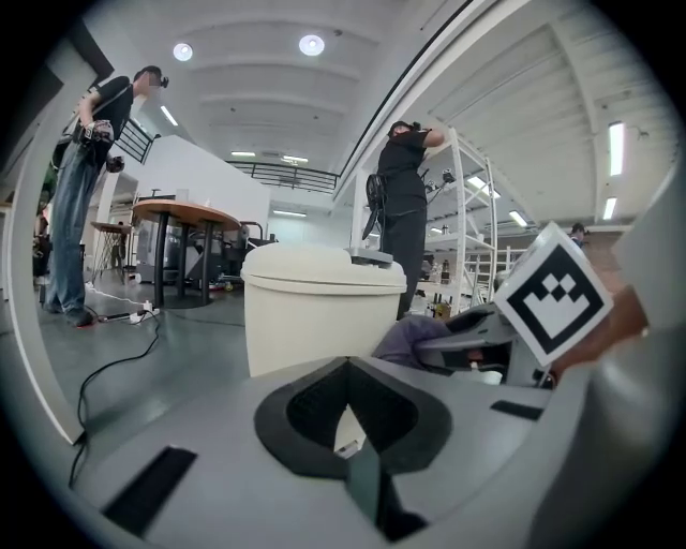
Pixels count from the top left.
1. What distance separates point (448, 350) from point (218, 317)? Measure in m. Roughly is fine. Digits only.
1.2
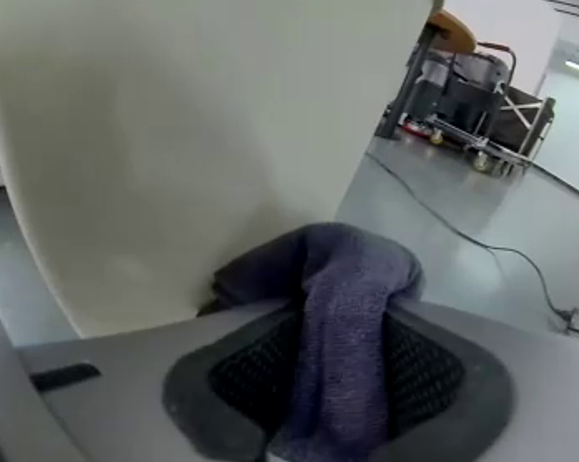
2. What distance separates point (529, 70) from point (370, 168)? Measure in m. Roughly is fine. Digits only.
3.0
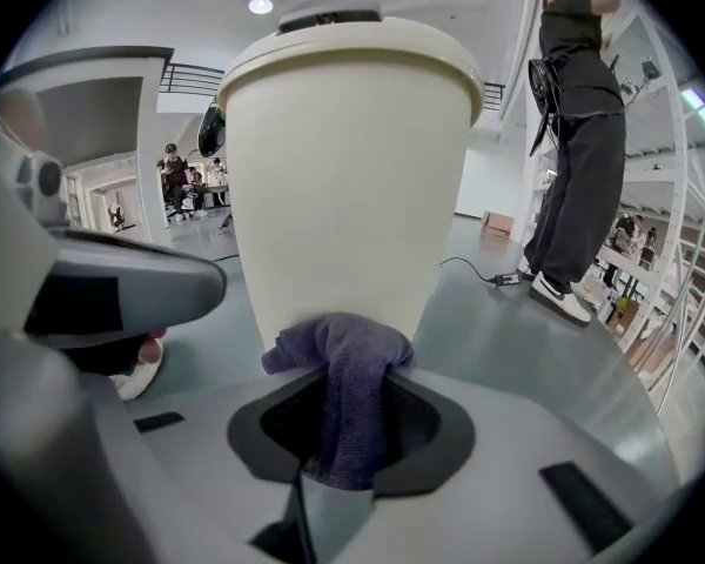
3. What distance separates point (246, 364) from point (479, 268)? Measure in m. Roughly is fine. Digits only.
1.1
